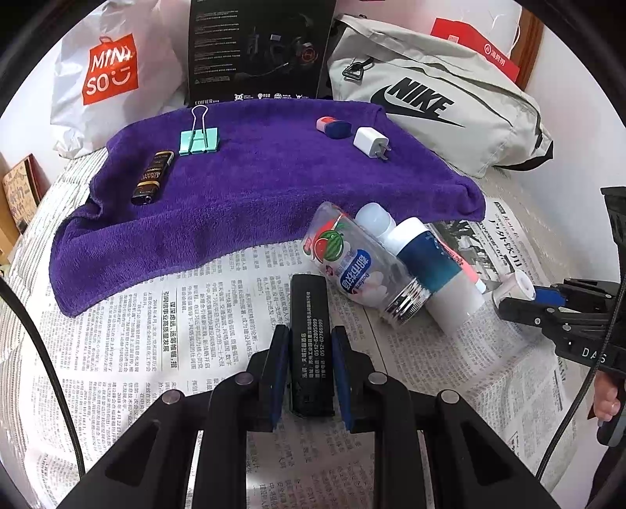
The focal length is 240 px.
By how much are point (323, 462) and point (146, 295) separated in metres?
0.138

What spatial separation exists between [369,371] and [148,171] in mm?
233

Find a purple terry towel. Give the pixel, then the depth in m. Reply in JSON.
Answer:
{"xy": [254, 184], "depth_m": 0.188}

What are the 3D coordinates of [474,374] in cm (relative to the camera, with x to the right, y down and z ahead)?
(11.0, 6.8, 12.1)

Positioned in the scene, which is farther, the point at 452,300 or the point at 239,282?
the point at 239,282

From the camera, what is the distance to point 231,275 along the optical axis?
145 millimetres

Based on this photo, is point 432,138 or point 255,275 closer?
point 255,275

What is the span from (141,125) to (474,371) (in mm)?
401

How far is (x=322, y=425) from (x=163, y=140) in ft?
1.011

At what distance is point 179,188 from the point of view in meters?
0.176

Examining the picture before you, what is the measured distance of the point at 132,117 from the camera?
0.212 meters

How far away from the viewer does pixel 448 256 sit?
13.4 cm

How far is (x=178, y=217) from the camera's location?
11.8cm

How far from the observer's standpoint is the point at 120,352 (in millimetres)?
102

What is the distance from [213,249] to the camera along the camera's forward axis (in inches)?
5.57

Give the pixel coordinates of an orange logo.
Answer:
(106, 67)

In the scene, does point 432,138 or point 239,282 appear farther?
point 432,138

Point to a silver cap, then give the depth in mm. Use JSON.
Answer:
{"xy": [405, 301], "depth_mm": 119}

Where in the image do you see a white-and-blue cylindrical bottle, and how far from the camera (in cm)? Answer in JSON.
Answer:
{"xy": [427, 270], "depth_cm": 12.8}

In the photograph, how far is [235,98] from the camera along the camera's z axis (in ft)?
0.972

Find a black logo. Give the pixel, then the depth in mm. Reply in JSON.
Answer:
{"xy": [438, 102], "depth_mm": 244}

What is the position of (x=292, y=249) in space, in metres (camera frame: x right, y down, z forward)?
(-0.011, -0.015, 0.162)

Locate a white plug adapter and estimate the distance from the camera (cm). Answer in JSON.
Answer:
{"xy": [371, 142], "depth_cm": 22.9}
